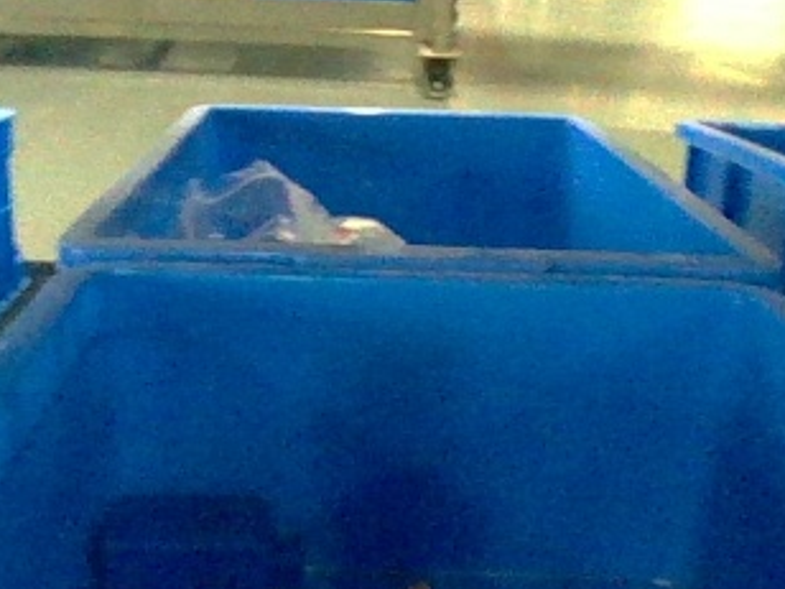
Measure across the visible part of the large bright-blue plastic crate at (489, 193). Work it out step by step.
Physical size ≈ 34.0 cm
Edge pixels: (119, 185), (693, 198)
Size in the image = √((693 − 119)² + (198 − 185)²) = 574 px
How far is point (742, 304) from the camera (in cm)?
45.0
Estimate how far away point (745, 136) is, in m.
0.891
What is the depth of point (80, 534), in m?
0.434
